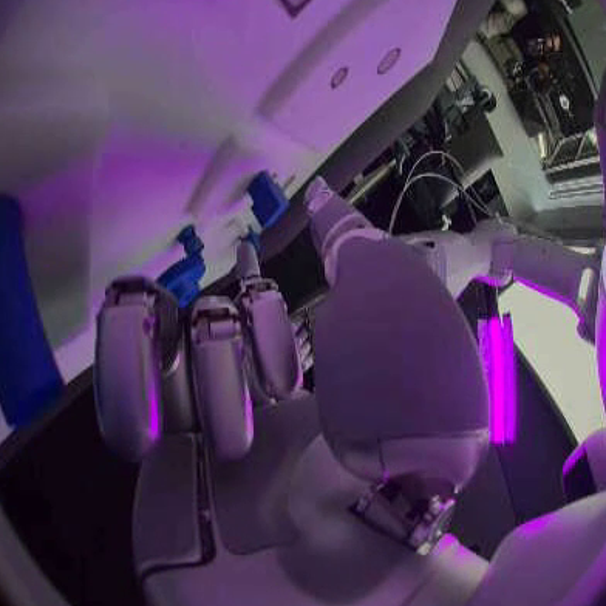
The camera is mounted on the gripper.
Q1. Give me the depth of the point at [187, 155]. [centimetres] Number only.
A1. 7.5

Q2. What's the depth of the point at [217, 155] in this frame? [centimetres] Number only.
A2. 8.8

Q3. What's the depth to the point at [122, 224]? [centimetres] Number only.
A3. 7.1

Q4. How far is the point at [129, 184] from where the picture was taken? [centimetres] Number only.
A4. 6.0

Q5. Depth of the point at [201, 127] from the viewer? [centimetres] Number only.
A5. 6.8

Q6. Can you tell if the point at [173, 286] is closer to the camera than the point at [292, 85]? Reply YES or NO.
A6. NO

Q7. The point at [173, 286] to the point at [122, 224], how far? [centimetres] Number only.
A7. 9.1

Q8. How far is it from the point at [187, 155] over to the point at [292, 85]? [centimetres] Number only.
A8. 5.6

